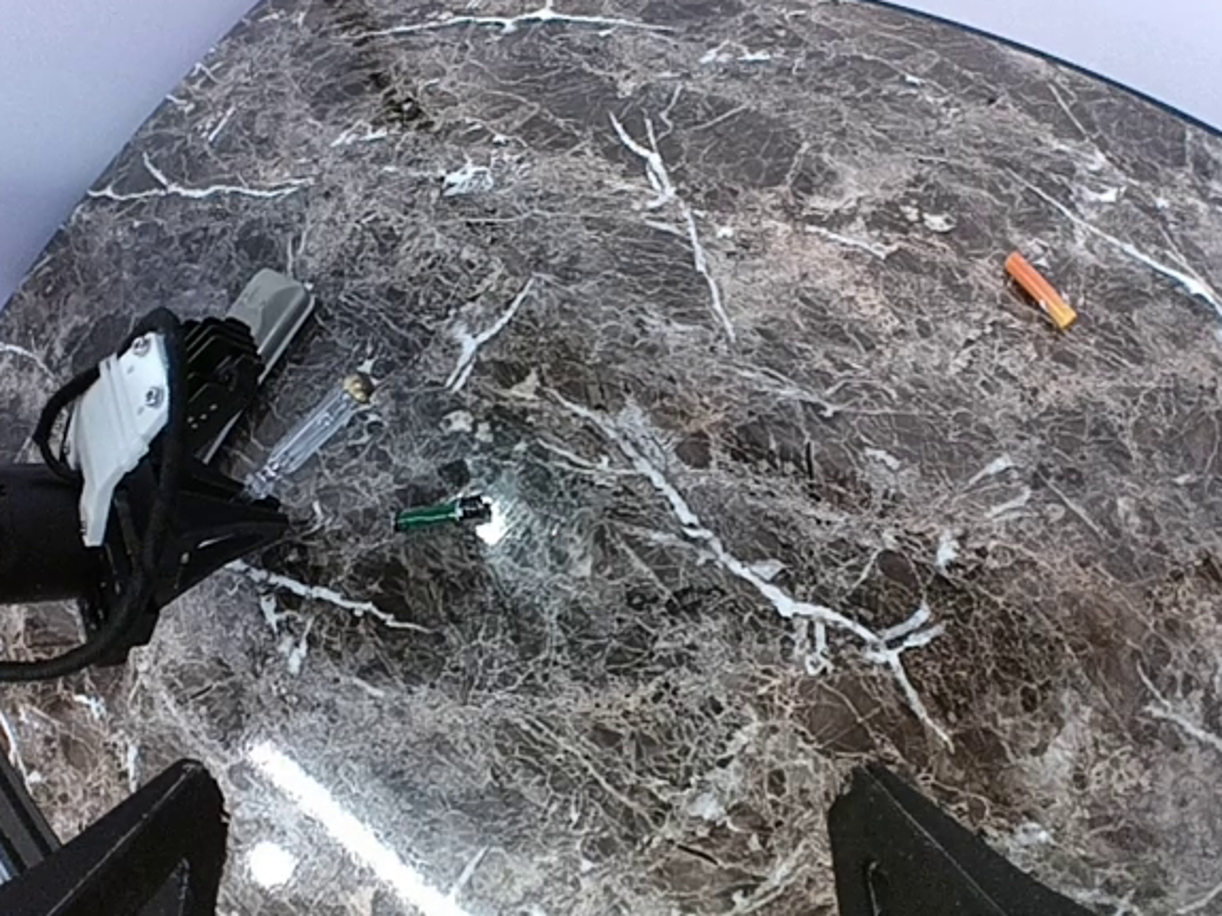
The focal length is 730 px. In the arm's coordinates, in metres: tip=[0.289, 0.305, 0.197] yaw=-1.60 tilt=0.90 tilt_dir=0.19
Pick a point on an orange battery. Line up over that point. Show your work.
Orange battery: pixel (1019, 264)
Where the gripper would land: (664, 774)
Error right in the image: about 0.189 m
Error up in the image: about 0.202 m
Image right, in the arm's axes = (cos(yaw), sin(yaw)) = (cos(-1.60), sin(-1.60)) = (-0.029, -1.000)
Image up, in the arm's axes = (-sin(yaw), cos(yaw)) = (1.000, -0.029)
Move = error right * image right + error up * image up = 0.189 * (-0.029, -1.000) + 0.202 * (1.000, -0.029) = (0.197, -0.195) m
New position = tip + move = (0.289, 0.305) + (0.197, -0.195) = (0.486, 0.110) m
Distance to move = sqrt(0.197^2 + (-0.195)^2) = 0.277 m
Lined up to begin with (within 0.02 m)? 0.277 >= 0.02, so no
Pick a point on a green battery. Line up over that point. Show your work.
Green battery: pixel (470, 509)
Where the gripper would land: (664, 774)
Error right in the image: about -0.078 m
Error up in the image: about 0.115 m
Image right, in the arm's axes = (cos(yaw), sin(yaw)) = (cos(-1.60), sin(-1.60)) = (-0.029, -1.000)
Image up, in the arm's axes = (-sin(yaw), cos(yaw)) = (1.000, -0.029)
Move = error right * image right + error up * image up = -0.078 * (-0.029, -1.000) + 0.115 * (1.000, -0.029) = (0.117, 0.075) m
New position = tip + move = (0.289, 0.305) + (0.117, 0.075) = (0.406, 0.380) m
Distance to move = sqrt(0.117^2 + 0.075^2) = 0.139 m
Lined up to begin with (within 0.02 m)? 0.139 >= 0.02, so no
